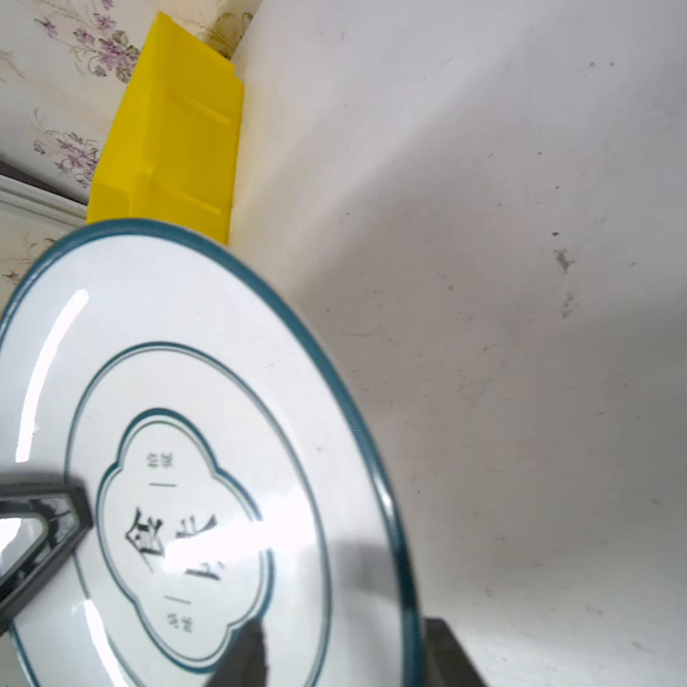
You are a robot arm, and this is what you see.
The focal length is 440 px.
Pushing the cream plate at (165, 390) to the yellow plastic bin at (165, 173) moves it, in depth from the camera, farther
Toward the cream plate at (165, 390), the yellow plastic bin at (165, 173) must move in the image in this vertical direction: down.
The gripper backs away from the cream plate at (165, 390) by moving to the right.
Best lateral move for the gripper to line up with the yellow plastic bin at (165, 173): left.
